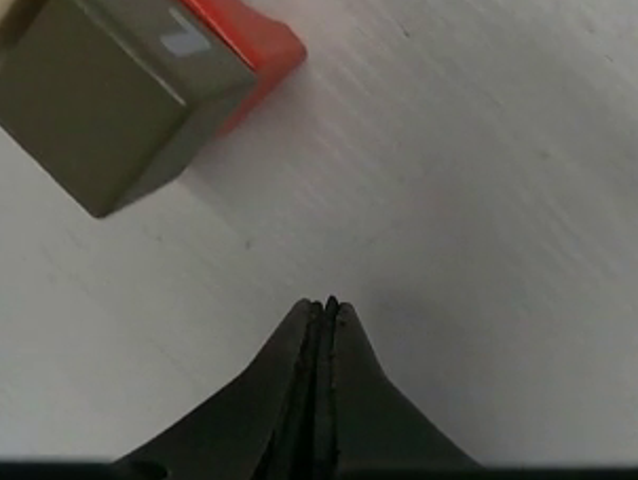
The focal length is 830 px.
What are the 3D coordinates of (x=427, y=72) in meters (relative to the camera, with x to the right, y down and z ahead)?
(0.023, -0.035, 0.174)

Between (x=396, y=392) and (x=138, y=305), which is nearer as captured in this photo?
(x=396, y=392)

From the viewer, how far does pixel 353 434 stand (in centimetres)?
8.7

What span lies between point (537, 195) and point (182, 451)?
114 mm

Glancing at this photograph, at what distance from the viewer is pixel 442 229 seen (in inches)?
7.23

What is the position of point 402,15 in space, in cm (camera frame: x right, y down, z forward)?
(1.8, -4.7, 17.2)

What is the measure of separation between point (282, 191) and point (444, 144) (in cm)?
4.0

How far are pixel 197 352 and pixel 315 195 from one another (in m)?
0.054

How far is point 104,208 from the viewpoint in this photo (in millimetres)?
139

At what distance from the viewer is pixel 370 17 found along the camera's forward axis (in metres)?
0.174

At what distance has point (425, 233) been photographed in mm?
185

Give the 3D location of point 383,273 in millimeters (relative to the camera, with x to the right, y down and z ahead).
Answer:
(15, 8, 191)

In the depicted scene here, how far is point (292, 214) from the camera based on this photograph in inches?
7.62

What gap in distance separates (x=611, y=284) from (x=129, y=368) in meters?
0.124

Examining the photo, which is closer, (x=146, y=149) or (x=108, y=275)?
(x=146, y=149)

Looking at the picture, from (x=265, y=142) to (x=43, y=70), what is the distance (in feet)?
0.213

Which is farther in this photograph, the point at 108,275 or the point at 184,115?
the point at 108,275

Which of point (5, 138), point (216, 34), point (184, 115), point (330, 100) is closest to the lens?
point (184, 115)

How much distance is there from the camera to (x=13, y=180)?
21.4 centimetres

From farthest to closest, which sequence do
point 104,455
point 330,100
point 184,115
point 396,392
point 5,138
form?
point 104,455
point 5,138
point 330,100
point 184,115
point 396,392

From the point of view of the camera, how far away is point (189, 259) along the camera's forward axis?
20.5cm

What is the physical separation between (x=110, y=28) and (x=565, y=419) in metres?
0.130

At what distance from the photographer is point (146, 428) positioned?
0.226 meters
